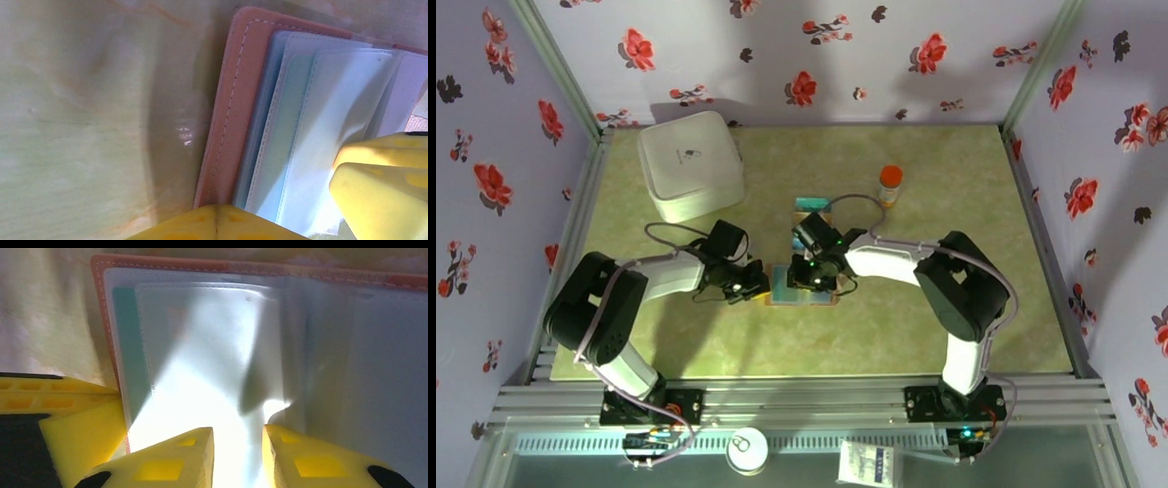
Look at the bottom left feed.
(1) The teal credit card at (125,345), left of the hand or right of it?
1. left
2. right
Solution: 1
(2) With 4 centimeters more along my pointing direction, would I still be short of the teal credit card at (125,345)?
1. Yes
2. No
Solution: 2
